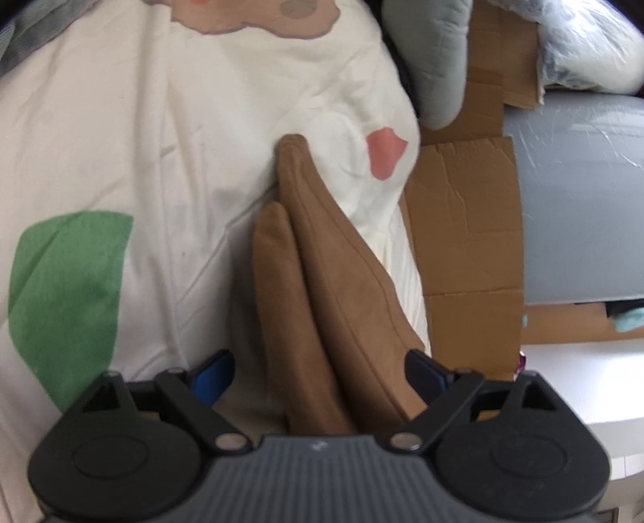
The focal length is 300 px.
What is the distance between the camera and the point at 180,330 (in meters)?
0.120

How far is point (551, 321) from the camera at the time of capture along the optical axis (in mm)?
681

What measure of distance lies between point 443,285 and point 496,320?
0.135 metres

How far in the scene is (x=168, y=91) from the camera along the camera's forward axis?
0.101 metres

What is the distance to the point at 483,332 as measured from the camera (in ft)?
1.768

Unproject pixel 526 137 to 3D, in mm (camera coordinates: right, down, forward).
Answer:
(354, -243, 364)

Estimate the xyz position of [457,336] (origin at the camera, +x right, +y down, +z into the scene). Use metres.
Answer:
(0.297, 0.119, 0.573)

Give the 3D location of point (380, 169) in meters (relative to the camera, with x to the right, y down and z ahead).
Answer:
(0.058, -0.102, 0.255)

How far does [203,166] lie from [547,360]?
96.1cm

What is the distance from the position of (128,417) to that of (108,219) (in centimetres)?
7.2

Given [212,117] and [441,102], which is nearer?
[212,117]

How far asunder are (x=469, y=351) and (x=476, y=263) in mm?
203

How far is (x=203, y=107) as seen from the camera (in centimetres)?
12.0

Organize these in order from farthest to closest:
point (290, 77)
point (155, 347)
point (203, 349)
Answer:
point (290, 77)
point (203, 349)
point (155, 347)

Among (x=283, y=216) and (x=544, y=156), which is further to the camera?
(x=544, y=156)

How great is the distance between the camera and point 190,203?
121mm

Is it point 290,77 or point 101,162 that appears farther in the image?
point 290,77

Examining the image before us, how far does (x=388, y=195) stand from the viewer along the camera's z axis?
1.002 ft

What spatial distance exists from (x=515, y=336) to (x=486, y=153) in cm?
36.4

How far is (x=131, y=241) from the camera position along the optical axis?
0.098 m

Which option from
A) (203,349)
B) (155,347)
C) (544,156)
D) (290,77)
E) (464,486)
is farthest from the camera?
(544,156)

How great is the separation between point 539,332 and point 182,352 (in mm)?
966

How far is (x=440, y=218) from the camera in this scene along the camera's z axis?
0.498 meters
